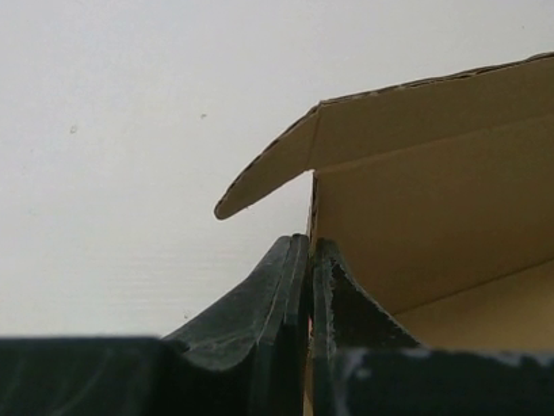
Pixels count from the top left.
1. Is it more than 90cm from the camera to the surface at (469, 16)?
no
